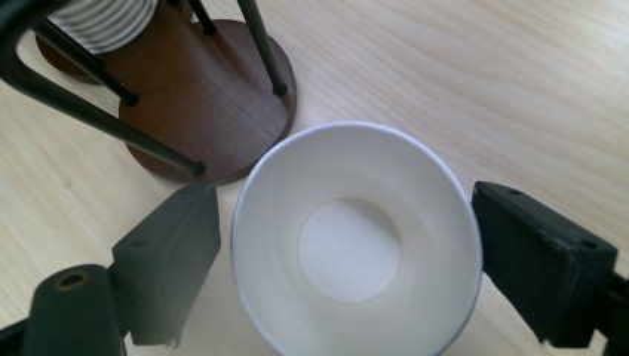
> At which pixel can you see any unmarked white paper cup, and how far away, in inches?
x=355, y=245, 6.4 inches
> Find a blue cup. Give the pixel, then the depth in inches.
I can't see the blue cup here.
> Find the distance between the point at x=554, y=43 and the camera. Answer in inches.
7.3 inches
